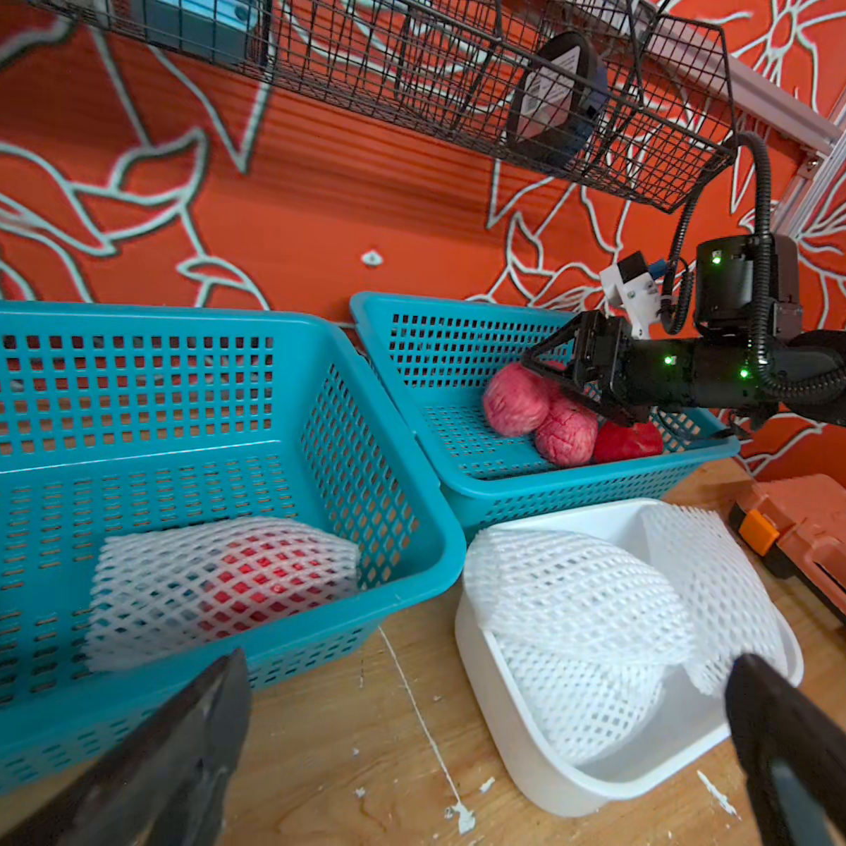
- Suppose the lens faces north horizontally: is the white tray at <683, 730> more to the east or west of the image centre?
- East.
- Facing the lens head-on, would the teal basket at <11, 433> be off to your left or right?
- Right.
